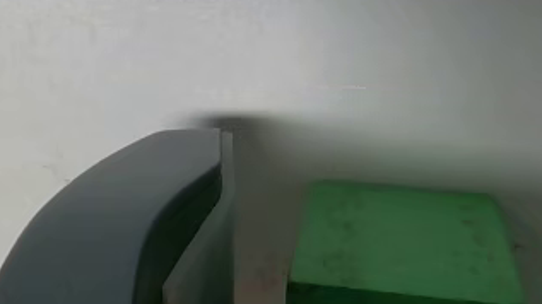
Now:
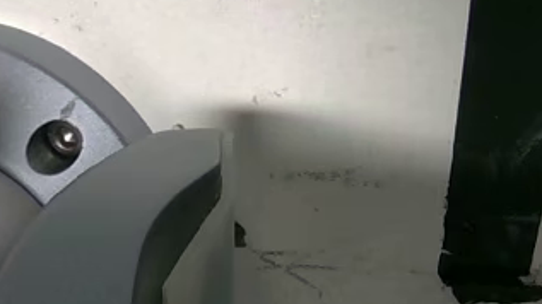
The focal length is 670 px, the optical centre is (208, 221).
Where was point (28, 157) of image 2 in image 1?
out of view
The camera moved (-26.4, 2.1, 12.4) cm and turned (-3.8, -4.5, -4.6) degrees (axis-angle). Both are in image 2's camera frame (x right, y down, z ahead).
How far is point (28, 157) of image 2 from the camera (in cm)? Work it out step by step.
Match in image 1: out of view, so can't triangulate
Depth by eye ~ 15.0 cm
